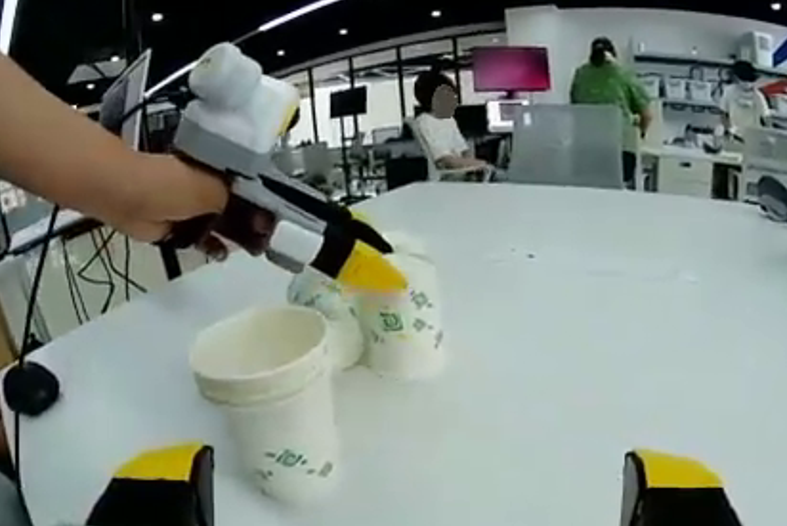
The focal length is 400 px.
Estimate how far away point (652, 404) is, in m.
0.239
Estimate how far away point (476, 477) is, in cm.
20.8
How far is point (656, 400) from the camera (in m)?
0.241
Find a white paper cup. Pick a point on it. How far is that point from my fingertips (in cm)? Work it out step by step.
Where the fingertips would meet: at (448, 425), depth ≈ 12.8 cm
White paper cup: at (402, 322), depth ≈ 29.2 cm
Ahead = object depth − fingertip depth = 29.2 − 12.8 = 16.4 cm
Right of the fingertips ≈ -2.1 cm
Down from the fingertips ≈ -1.1 cm
Total distance = √(ahead² + right² + down²) = √(16.4² + (-2.1)² + (-1.1)²) = 16.6 cm
